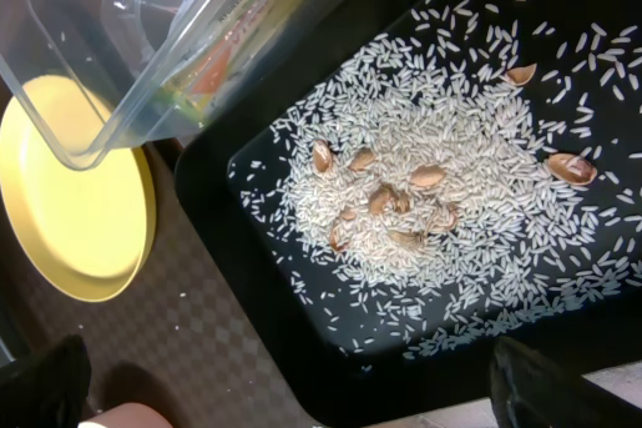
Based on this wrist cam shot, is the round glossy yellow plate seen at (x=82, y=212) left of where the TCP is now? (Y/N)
Y.
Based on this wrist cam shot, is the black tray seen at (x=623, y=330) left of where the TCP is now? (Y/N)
N.
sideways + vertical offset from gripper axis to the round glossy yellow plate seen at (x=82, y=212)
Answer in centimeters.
17.6 centimeters to the left and 6.7 centimeters down.
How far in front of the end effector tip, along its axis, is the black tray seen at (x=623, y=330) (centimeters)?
Approximately 6.9 centimeters.
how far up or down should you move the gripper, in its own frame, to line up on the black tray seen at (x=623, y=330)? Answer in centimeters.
4.4 centimeters down.
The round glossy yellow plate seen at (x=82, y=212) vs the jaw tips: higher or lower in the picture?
Higher.
